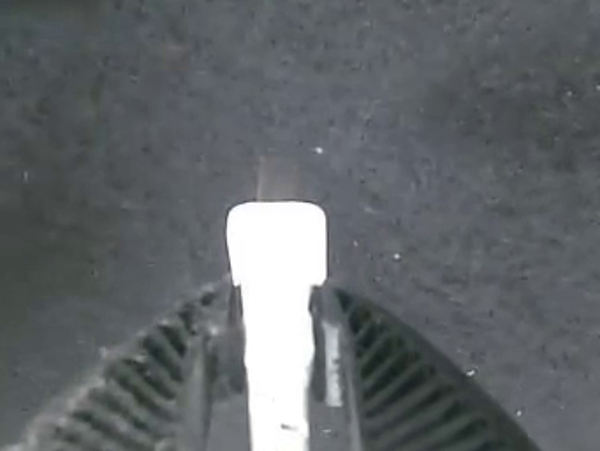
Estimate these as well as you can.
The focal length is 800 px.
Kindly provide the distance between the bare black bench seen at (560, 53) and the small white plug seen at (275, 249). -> About 7.7 cm.
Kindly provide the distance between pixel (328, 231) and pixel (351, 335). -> About 7.1 cm.
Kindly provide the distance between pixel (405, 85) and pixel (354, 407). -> About 8.4 cm.
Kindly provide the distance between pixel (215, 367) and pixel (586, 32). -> About 10.0 cm.
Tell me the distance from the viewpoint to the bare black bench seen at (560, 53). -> I'd estimate 16.0 cm.
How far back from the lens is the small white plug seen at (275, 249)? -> Looks like 12.5 cm.
